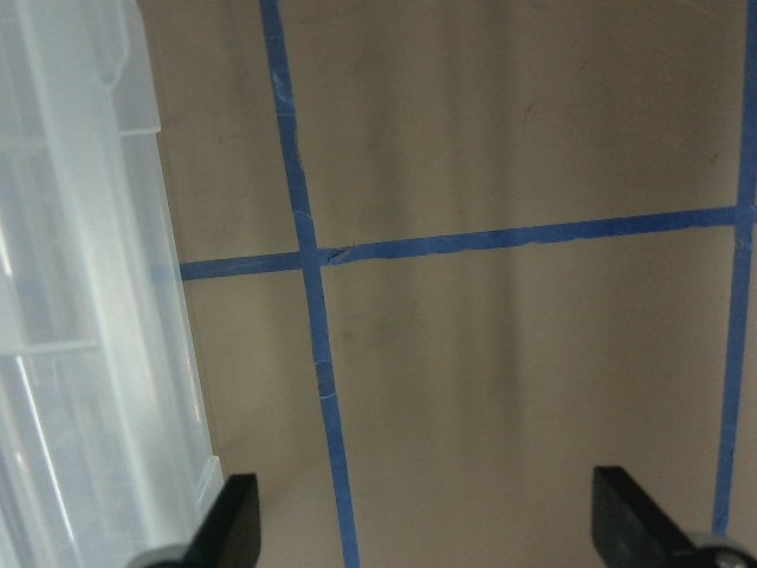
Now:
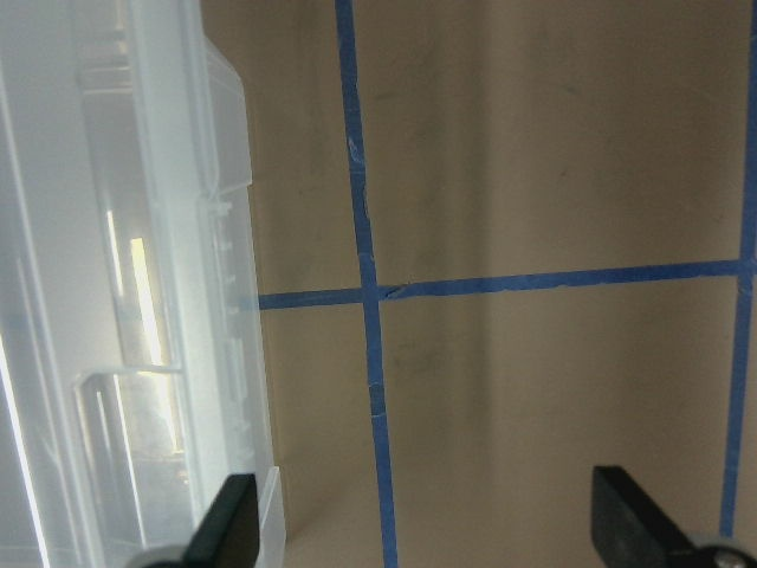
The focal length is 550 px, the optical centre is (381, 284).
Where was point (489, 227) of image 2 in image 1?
[444, 176]
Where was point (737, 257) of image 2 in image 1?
[734, 203]
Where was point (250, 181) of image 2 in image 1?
[158, 127]
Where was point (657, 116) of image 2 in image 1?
[639, 35]
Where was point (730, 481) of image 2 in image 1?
[726, 457]
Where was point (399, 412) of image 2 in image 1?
[350, 392]
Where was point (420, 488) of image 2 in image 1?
[378, 474]
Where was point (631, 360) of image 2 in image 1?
[612, 326]
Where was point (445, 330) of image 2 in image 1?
[398, 298]
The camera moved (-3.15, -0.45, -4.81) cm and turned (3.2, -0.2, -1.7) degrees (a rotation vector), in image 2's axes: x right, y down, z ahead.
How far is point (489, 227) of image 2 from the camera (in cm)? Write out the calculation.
Same point in image 1: (444, 176)
Lens distortion: small
With the camera's turn undone = (444, 176) rotated by (-3.2, 0.2, 1.7) degrees = (448, 209)
Shift in x = 448 − 489 = -41 px
Pixels from centre = 448 − 381 = 67 px
Depth = (focal length × move right − pixels from centre × move ahead) / shift = (550 × (-3.15) − 67 × (-4.81)) / (-41) = (-1732.5 − (-322.27)) / (-41) = -1410.23 / (-41) = 34.4 cm
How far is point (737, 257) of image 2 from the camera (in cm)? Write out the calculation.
Same point in image 1: (734, 203)
Lens distortion: small
With the camera's turn undone = (734, 203) rotated by (-3.2, 0.2, 1.7) degrees = (736, 244)
Shift in y = 244 − 257 = -13 px
Pixels from centre = 244 − 284 = -40 px
Depth = (focal length × move down − pixels from centre × move ahead) / shift = (550 × (-0.45) − (-40) × (-4.81)) / (-13) = (-247.5 − 192.4) / (-13) = -439.9 / (-13) = 33.8 cm
